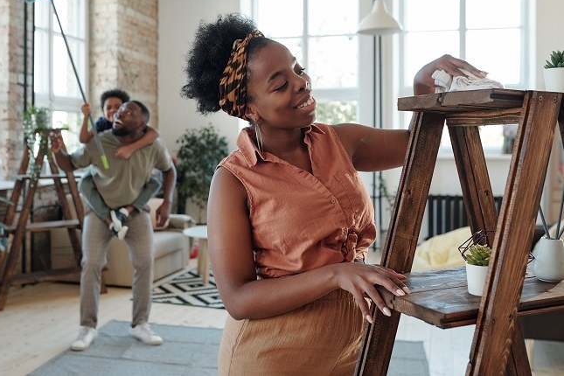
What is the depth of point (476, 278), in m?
1.057
